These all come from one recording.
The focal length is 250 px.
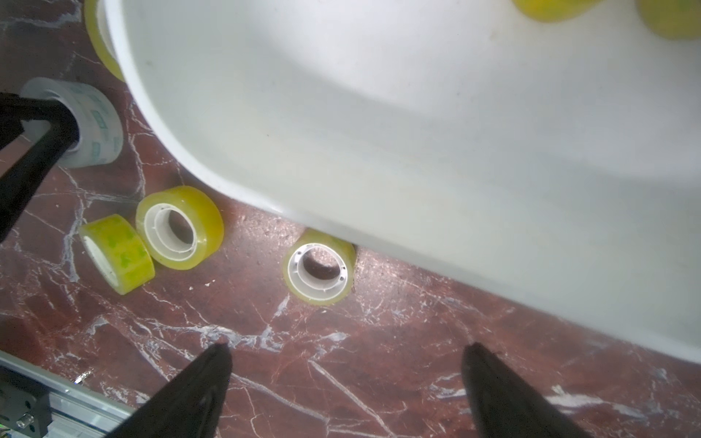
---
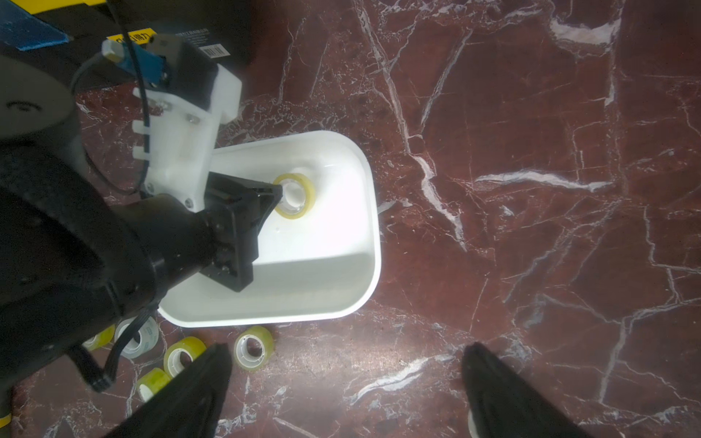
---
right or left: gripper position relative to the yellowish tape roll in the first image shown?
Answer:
right
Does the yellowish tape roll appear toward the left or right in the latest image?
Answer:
left
